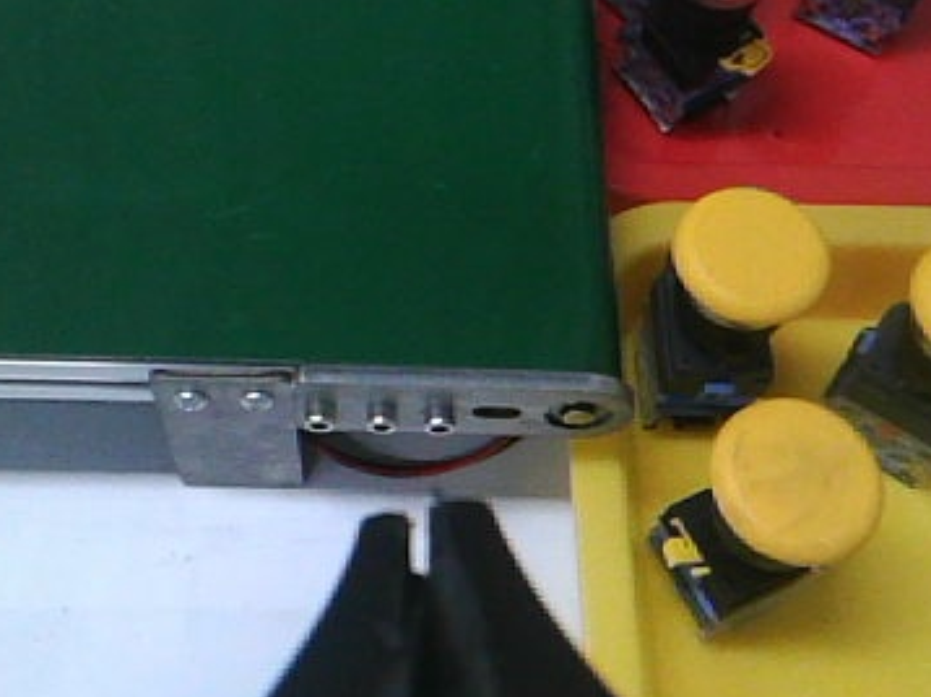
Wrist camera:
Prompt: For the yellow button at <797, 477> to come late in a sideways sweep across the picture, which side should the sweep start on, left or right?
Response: left

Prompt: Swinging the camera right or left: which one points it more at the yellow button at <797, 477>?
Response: right

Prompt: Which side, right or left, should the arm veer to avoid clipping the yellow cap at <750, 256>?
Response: left

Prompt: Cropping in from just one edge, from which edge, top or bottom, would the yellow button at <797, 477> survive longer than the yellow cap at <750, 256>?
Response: top

